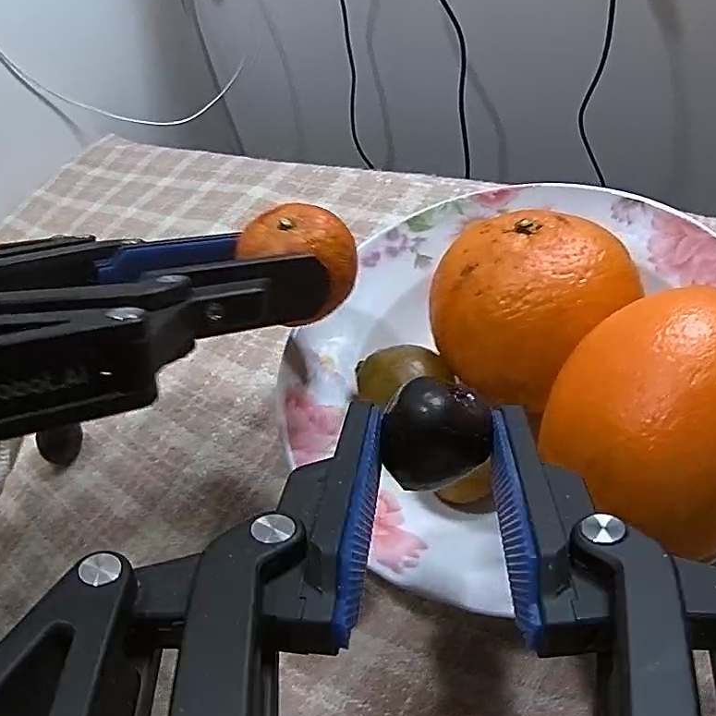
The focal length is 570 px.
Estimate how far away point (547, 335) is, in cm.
15.8
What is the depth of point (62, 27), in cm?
40.8
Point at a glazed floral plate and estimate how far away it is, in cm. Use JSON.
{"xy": [437, 550], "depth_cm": 14.4}
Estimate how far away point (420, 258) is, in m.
0.23
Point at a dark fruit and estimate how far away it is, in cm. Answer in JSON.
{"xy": [437, 429], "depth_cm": 11.1}
